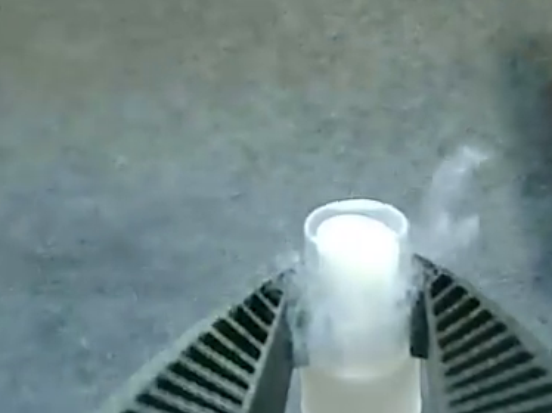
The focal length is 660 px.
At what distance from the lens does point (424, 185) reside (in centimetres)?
34.8

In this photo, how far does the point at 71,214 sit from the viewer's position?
38.2 cm

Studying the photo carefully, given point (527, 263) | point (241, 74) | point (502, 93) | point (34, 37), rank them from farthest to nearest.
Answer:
point (34, 37) → point (241, 74) → point (502, 93) → point (527, 263)

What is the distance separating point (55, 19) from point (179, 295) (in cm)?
22.6

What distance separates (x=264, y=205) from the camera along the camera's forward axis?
362 millimetres

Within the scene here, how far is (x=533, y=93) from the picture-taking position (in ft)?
1.19

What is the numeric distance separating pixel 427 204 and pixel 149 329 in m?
0.15

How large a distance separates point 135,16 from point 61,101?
0.07 metres

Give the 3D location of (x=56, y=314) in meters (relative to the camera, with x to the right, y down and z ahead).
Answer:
(-0.111, 0.055, 0.355)

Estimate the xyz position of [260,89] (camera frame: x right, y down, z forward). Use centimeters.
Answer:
(-0.9, -7.0, 39.9)

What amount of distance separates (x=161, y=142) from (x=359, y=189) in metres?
0.12

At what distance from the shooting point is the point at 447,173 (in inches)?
13.74

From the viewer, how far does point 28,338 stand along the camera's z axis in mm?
352

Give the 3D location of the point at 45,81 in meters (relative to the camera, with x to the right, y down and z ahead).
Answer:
(-0.144, -0.079, 0.433)

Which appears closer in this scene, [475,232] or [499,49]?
[475,232]

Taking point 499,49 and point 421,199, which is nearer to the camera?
point 421,199

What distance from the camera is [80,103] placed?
0.42 metres

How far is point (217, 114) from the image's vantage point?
1.300ft

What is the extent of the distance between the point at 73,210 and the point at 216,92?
10.6cm

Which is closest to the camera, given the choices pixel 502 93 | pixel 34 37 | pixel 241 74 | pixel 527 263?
pixel 527 263

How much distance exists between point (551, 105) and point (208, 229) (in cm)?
19.9

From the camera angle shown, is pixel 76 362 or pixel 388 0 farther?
pixel 388 0

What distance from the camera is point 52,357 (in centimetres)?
34.5
